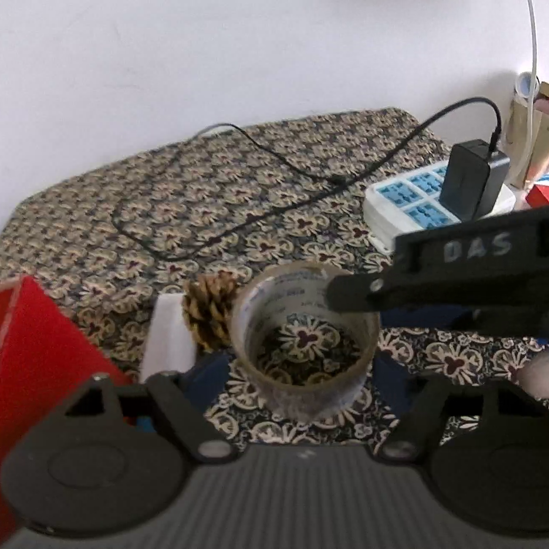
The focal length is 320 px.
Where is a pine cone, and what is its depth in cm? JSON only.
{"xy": [208, 298], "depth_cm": 19.0}
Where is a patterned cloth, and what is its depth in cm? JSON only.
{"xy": [180, 193], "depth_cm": 34.9}
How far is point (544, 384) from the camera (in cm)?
8.6
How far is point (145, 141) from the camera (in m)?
0.430
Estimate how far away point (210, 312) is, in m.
0.190
